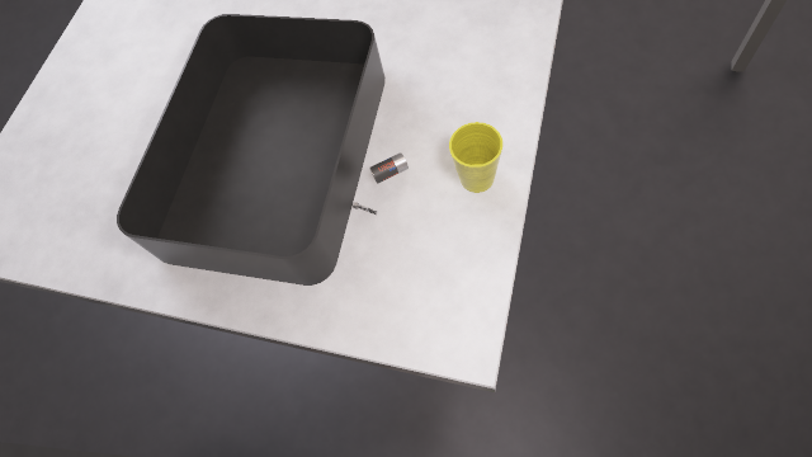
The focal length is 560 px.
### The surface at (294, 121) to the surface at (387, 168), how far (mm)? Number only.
188

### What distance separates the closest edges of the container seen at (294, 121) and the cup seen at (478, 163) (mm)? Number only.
134

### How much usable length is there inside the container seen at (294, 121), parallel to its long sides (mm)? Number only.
374

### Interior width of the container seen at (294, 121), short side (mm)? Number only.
270

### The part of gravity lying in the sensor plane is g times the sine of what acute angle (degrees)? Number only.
27

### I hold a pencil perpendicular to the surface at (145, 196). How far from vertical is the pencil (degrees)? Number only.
90

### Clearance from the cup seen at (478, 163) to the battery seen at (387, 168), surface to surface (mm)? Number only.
71

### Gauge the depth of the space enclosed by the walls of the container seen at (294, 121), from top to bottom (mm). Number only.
90

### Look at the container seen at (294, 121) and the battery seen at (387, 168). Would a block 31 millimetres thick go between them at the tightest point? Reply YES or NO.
NO.

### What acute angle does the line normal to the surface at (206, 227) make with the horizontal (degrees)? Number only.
90

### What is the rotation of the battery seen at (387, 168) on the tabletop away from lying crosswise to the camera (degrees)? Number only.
26

